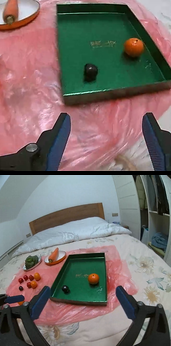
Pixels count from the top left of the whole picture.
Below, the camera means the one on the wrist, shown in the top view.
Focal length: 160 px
What gripper opening do I need for the orange at [133, 47]? (Unit: cm) Just the number.
4.6
In terms of distance to the camera, which is greater: the orange-rimmed dish at [26, 19] or the dark plum at [90, 72]?
orange-rimmed dish
So which is further, the carrot at [11, 7] or the pink plastic sheet at [31, 87]?
carrot
